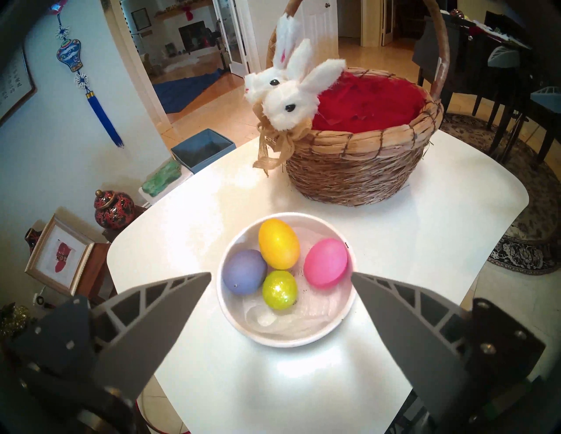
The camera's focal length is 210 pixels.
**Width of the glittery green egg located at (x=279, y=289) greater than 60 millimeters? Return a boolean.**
False

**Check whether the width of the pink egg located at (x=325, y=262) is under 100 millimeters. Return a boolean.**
True

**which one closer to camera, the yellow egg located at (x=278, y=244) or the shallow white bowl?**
The shallow white bowl.

